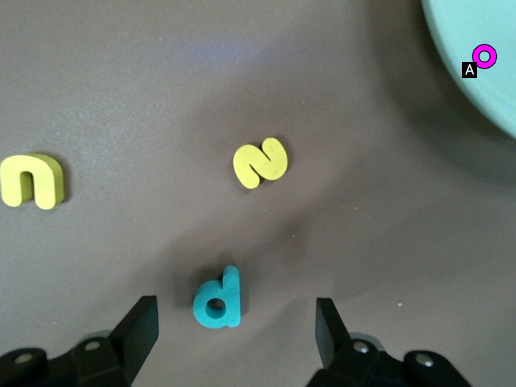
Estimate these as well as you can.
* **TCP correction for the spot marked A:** 11 cm right, 12 cm up.
